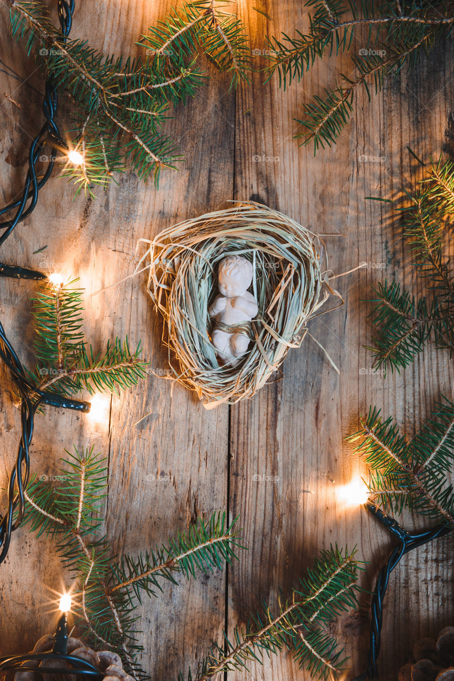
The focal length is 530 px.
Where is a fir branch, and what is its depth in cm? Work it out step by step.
Pixel: (344, 92)
Opposite edges: (296, 138), (432, 32)
Span in pixels = √((432 − 296)² + (138 − 32)²) = 172 px
True span ≈ 10.8 cm
Depth = focal length × true span ÷ span in pixels = 530 × 10.8 ÷ 172 = 33.3 cm
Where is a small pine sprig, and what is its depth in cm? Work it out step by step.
Pixel: (73, 351)
Opposite edges: (34, 299), (118, 392)
Span in pixels = √((118 − 34)² + (392 − 299)²) = 125 px
True span ≈ 7.4 cm
Depth = focal length × true span ÷ span in pixels = 530 × 7.4 ÷ 125 = 31.4 cm
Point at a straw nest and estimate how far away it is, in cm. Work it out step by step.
Pixel: (270, 286)
Opposite edges: (192, 388), (272, 210)
Span in pixels = √((272 − 192)² + (388 − 210)²) = 195 px
True span ≈ 11.7 cm
Depth = focal length × true span ÷ span in pixels = 530 × 11.7 ÷ 195 = 31.8 cm
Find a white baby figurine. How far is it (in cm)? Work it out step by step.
Pixel: (233, 310)
Opposite edges: (231, 364), (237, 255)
Span in pixels = √((237 − 231)² + (364 − 255)²) = 109 px
True span ≈ 6.5 cm
Depth = focal length × true span ÷ span in pixels = 530 × 6.5 ÷ 109 = 31.6 cm
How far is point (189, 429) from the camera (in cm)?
34.1
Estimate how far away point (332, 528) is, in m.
0.34
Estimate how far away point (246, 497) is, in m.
0.34
